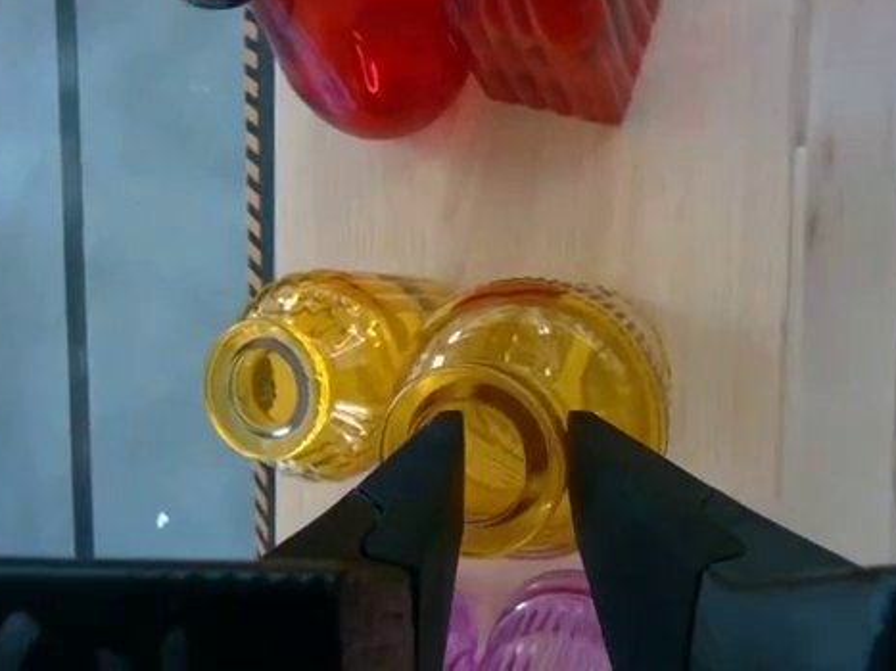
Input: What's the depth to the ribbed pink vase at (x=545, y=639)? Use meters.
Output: 0.222 metres
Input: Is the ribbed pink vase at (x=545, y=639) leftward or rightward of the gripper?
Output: Right
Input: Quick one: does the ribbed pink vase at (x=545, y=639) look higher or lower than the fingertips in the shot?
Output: Lower
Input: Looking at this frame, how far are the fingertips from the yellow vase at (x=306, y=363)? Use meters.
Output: 0.068 metres
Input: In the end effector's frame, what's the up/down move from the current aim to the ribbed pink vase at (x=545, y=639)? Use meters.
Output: 0.124 metres down
